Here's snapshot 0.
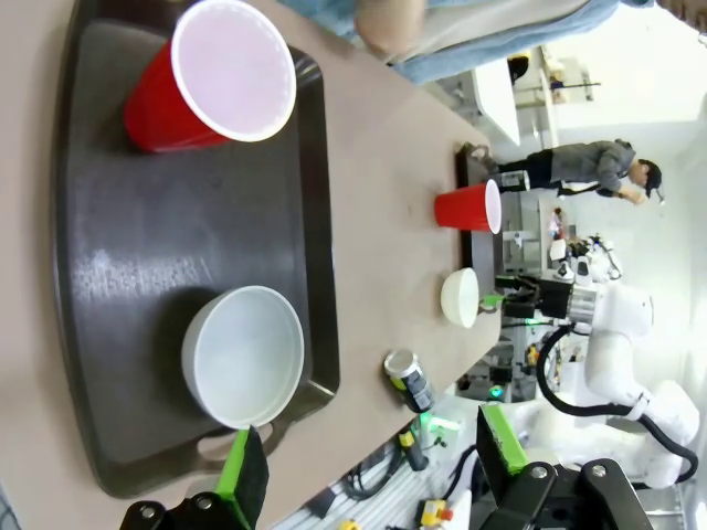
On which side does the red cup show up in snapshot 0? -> right
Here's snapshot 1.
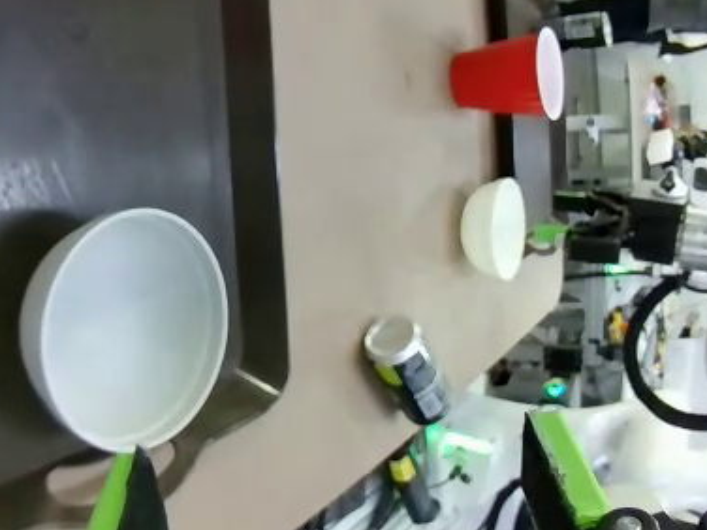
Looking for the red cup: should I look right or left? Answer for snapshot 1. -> right
